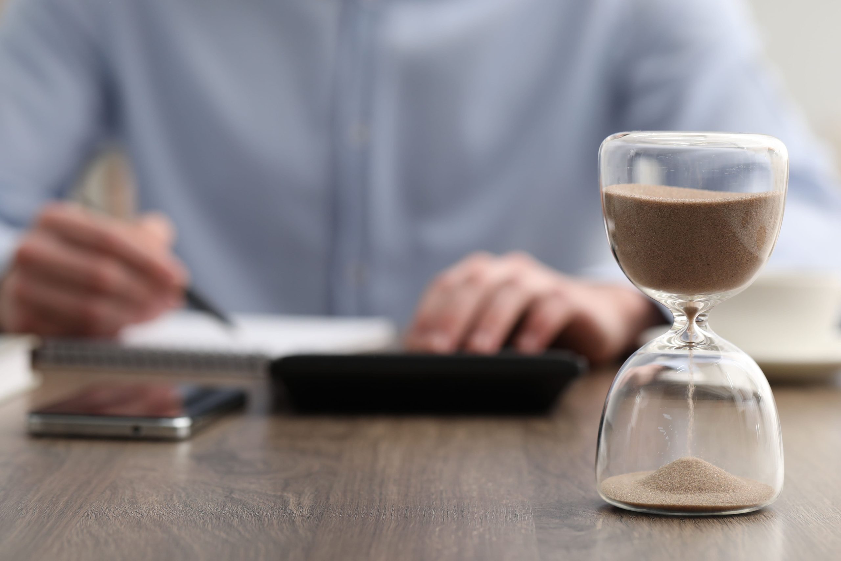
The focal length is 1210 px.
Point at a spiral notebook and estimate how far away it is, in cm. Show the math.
Location: (216, 344)
Edge pixels: (32, 357), (395, 331)
Apparent size = sqrt((395 - 32)^2 + (357 - 331)^2) = 364 px
True size: about 18.0 cm
Depth = focal length * true size / apparent size = 1210 * 18.0 / 364 = 59.8 cm
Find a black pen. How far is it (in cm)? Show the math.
Location: (206, 306)
Edge pixels: (184, 290), (234, 325)
Apparent size = sqrt((234 - 184)^2 + (325 - 290)^2) = 61 px
True size: about 3.3 cm
Depth = focal length * true size / apparent size = 1210 * 3.3 / 61 = 65.5 cm
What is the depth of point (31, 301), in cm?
70.2
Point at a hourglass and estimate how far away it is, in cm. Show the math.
Location: (690, 371)
Edge pixels: (690, 512), (693, 135)
Apparent size = sqrt((693 - 690)^2 + (512 - 135)^2) = 377 px
True size: about 12.0 cm
Depth = focal length * true size / apparent size = 1210 * 12.0 / 377 = 38.5 cm
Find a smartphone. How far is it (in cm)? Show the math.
Location: (135, 410)
Edge pixels: (28, 420), (245, 400)
Apparent size = sqrt((245 - 28)^2 + (420 - 400)^2) = 218 px
True size: about 8.4 cm
Depth = focal length * true size / apparent size = 1210 * 8.4 / 218 = 46.6 cm
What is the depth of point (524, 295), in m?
0.60
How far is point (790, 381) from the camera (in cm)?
57.2
